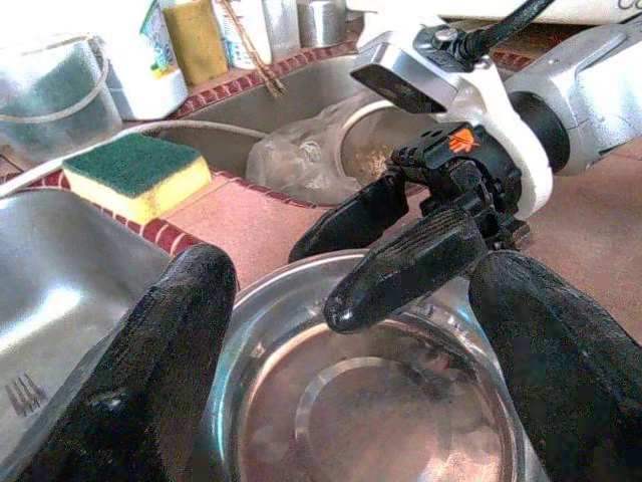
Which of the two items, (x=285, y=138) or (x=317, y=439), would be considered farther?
(x=285, y=138)

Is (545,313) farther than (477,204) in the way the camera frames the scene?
No

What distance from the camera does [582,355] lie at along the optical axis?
65 mm

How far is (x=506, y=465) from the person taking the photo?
5.63 inches

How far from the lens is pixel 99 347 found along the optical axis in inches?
2.54

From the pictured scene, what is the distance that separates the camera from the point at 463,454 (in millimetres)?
147

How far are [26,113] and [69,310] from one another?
0.193 metres

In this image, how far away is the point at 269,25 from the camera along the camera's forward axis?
21.88 inches

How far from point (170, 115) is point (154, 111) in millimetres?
23

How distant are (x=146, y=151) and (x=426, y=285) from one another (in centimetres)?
26.0

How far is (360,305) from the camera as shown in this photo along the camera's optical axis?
15.2cm

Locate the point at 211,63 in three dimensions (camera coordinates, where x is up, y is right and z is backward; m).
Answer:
(0.229, -0.148, -0.533)

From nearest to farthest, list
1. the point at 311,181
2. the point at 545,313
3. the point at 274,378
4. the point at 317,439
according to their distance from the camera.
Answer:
the point at 545,313, the point at 317,439, the point at 274,378, the point at 311,181

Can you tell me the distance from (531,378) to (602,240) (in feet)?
0.629

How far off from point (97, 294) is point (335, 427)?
0.347m

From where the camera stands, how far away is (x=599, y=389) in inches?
2.42

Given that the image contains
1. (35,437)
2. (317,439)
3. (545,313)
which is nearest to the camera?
(35,437)

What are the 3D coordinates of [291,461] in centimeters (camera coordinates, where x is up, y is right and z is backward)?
(-8.4, -1.2, -15.2)

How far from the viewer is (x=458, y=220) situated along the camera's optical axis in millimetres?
148

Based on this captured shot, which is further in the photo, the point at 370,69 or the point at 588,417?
the point at 370,69

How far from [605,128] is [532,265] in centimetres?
13.9

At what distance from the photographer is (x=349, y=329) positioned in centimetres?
15.7

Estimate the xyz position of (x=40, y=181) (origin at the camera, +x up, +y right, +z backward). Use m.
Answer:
(0.051, -0.255, -0.364)
